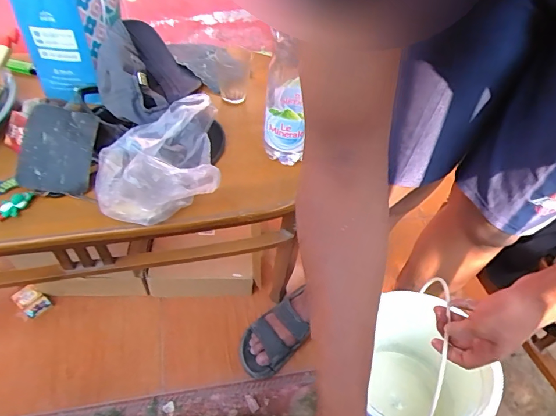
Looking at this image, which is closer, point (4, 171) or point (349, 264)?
point (349, 264)

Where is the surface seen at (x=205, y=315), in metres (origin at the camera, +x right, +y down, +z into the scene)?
(-0.182, 0.267, 1.026)

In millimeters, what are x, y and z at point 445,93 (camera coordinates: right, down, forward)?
(204, -140, 504)

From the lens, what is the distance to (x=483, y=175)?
1.912 ft

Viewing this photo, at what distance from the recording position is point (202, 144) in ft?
2.083

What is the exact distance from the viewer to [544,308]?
15.98 inches

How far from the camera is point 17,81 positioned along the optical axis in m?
0.740

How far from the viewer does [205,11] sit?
155.5 centimetres

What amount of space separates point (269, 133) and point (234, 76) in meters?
0.192

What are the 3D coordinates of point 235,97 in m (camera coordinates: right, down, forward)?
(-0.080, -0.209, 0.781)

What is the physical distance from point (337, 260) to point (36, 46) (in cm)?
64.8

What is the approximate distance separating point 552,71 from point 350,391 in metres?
0.421

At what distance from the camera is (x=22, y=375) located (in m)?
0.865

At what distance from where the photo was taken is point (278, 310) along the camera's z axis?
981mm

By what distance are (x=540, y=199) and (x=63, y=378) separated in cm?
95.3

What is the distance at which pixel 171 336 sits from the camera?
97.6 cm

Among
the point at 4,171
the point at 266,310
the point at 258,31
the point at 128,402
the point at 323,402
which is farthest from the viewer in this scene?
the point at 258,31

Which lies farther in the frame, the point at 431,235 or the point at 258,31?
the point at 258,31

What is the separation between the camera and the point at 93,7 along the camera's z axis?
0.662 meters

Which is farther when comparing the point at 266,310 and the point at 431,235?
the point at 266,310

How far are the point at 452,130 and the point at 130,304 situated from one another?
0.811 meters

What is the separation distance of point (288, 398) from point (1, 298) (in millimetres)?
669

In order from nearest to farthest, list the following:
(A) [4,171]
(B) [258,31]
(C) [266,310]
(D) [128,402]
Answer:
(A) [4,171]
(D) [128,402]
(C) [266,310]
(B) [258,31]
